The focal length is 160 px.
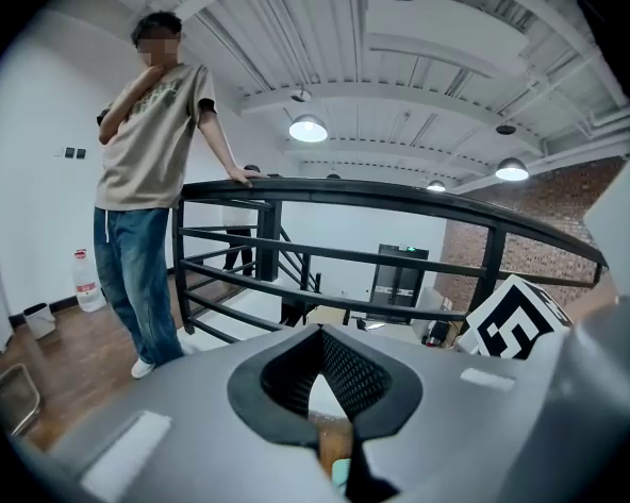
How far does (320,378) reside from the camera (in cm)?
66.6

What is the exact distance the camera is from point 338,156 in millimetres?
4707

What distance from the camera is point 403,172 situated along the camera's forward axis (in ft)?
15.603

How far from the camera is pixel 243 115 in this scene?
7.187 feet

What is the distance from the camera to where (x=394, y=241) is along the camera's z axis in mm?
5390

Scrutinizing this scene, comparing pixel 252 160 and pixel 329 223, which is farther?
pixel 329 223

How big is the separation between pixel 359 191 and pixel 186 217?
93.23 inches

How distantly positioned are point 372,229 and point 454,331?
4175mm

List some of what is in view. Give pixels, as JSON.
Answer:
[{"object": "person", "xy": [151, 195]}]

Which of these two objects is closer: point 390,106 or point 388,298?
point 390,106

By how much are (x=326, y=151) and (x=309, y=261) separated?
282.0 centimetres

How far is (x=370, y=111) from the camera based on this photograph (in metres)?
2.272

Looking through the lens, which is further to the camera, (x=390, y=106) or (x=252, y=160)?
(x=252, y=160)

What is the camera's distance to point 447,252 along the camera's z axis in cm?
465.2

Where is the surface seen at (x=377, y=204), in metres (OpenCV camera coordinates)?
(0.185, -0.140, 0.451)

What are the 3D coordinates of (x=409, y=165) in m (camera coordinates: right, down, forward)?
(3.022, -2.786, 4.369)

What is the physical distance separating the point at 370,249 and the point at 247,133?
5008 millimetres

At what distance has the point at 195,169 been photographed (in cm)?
175.3
